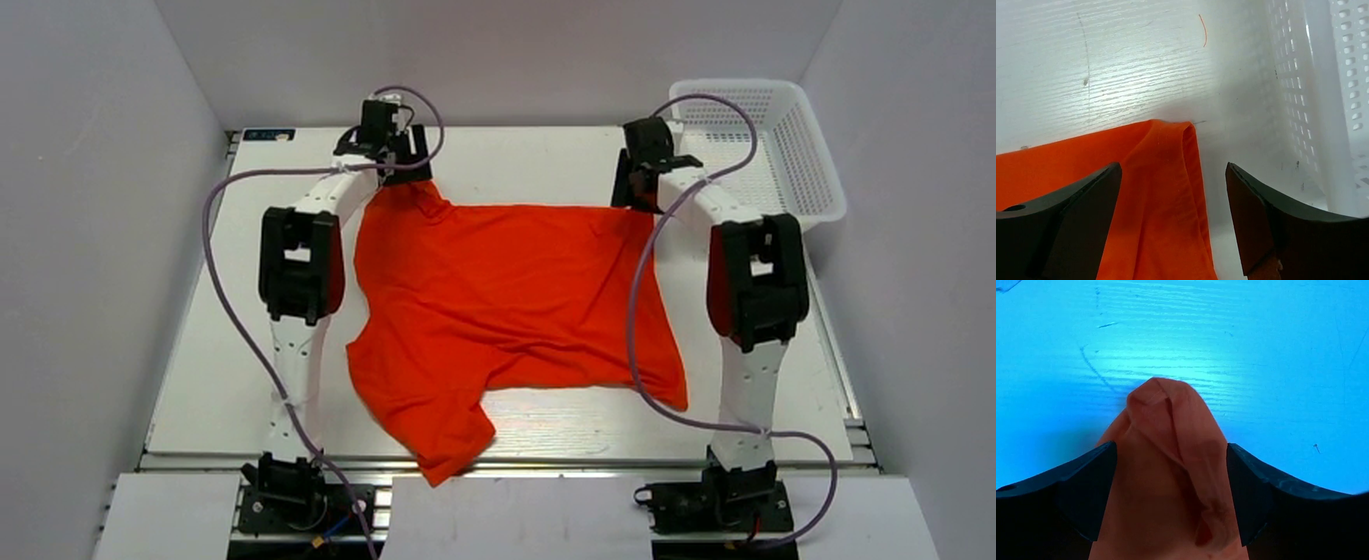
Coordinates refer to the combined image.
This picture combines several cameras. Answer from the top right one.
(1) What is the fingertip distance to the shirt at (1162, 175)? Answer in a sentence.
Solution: Right now, the shirt at (1162, 175) is 4.0 cm from the gripper tips.
